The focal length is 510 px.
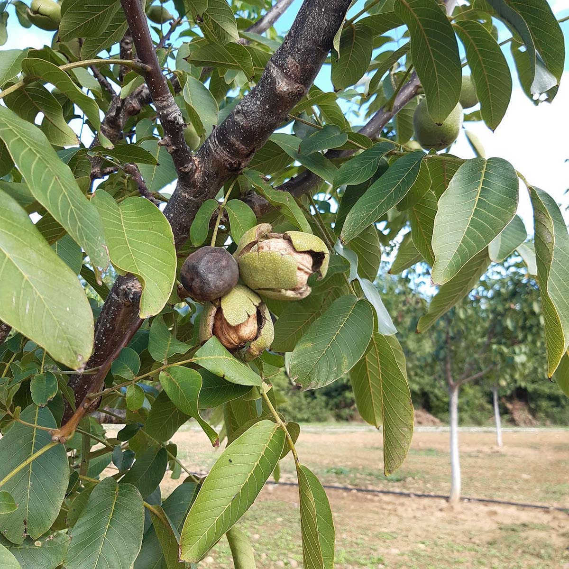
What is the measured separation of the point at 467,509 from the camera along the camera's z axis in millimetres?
5887

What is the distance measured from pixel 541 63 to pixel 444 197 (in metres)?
0.31

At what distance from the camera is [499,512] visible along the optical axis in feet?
18.6

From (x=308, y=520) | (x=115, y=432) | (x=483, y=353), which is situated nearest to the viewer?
(x=308, y=520)

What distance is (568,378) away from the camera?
3.07 ft

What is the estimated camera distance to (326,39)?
0.74 metres

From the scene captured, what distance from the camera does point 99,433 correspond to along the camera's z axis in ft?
4.73

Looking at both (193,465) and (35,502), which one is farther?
(193,465)

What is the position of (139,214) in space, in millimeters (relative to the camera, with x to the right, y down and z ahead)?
(-178, -86, 621)

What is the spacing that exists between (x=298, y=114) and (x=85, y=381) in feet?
2.20

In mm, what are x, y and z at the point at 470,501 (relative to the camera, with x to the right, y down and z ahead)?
(2258, 2637, 6137)

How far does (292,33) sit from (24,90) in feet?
1.32

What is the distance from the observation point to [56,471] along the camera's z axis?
72 cm

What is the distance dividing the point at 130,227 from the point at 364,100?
879 mm

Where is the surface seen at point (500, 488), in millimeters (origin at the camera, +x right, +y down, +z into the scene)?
(2898, 2727, 6773)

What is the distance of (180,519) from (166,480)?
5.41 meters

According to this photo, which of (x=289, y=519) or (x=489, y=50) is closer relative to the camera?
(x=489, y=50)

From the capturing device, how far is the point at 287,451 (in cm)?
77

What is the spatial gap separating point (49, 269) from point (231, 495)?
0.37m

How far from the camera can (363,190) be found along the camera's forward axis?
0.87m

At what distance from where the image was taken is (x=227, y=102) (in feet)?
5.52

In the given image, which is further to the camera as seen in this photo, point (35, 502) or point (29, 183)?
point (35, 502)

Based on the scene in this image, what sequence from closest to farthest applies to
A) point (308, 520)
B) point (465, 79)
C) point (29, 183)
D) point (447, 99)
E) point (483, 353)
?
1. point (29, 183)
2. point (308, 520)
3. point (447, 99)
4. point (465, 79)
5. point (483, 353)
